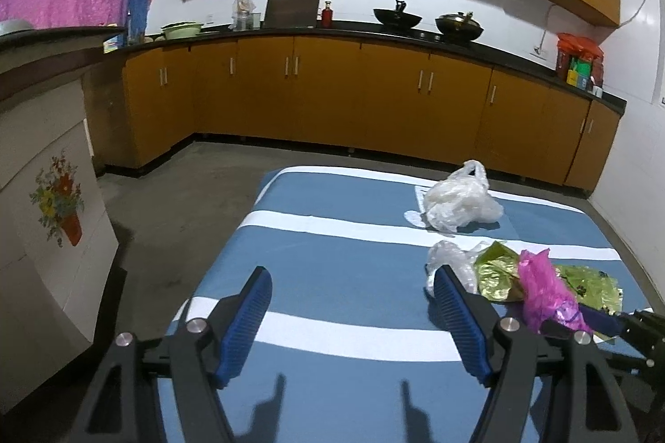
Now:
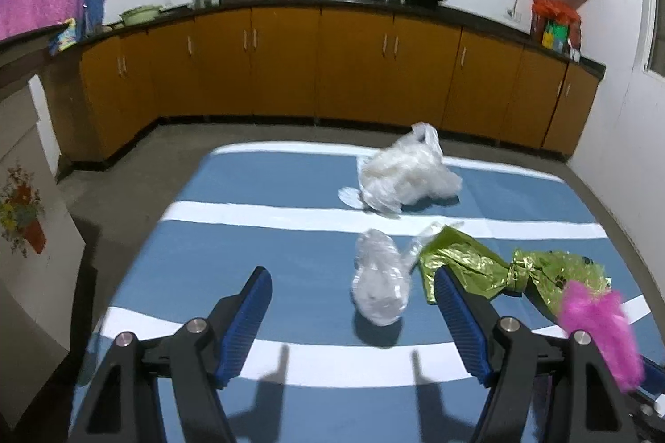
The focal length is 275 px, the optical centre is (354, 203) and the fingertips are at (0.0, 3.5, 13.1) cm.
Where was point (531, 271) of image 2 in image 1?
[558, 279]
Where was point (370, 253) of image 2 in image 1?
[442, 259]
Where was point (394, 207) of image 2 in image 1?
[452, 227]
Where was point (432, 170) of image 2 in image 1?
[481, 198]
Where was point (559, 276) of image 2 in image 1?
[580, 285]
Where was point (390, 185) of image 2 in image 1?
[450, 209]
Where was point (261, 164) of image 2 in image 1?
[331, 184]
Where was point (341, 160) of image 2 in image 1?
[401, 187]
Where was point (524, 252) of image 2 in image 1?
[553, 265]
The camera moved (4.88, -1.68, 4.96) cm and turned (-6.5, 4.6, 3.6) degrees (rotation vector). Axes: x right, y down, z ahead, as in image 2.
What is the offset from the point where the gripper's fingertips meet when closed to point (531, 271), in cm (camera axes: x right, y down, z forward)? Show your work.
In image 1: (558, 279)
Lens distortion: too large to triangulate
Estimated depth ≈ 18.7 cm
Right of the camera ≈ 14.6 cm
Down from the camera ≈ 5.6 cm
Offset = (right, down, depth) − fingertips = (14.6, 5.6, 18.7) − (0.0, 3.5, 13.1) = (14.6, 2.1, 5.6) cm
If I closed now, would that point be between the fingertips? no
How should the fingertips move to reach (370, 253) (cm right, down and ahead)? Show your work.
In image 1: (442, 259)
Lens distortion: too large to triangulate
Estimated depth ≈ 17.0 cm
Right of the camera = (x − centre x) × depth ÷ focal length = (370 − 354) × 17.0 ÷ 275 = 1.0 cm
Down from the camera = (y − centre y) × depth ÷ focal length = (253 − 203) × 17.0 ÷ 275 = 3.1 cm
Offset = (right, down, depth) − fingertips = (1.0, 3.1, 17.0) − (0.0, 3.5, 13.1) = (1.0, -0.4, 3.9) cm
If I closed now, would that point be between the fingertips? no
